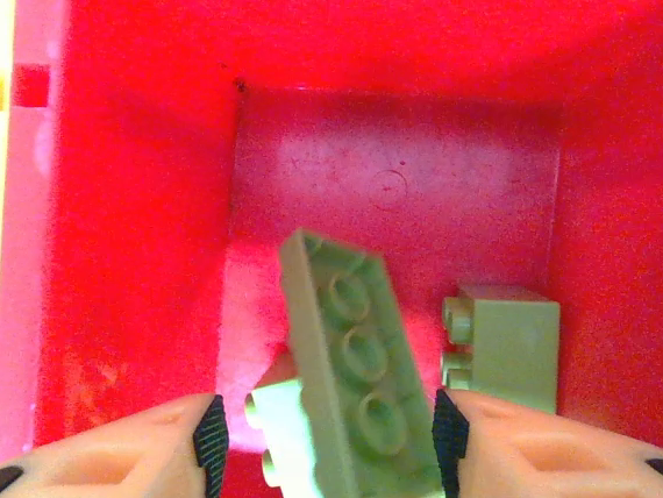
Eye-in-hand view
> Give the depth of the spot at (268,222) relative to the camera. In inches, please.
5.7 inches
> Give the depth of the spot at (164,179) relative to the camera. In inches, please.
4.1 inches
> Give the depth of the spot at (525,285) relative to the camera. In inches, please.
5.3 inches
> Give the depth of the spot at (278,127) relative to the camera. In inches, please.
5.6 inches
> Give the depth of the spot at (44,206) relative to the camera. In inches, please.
2.9 inches
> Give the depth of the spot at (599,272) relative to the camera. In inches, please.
4.4 inches
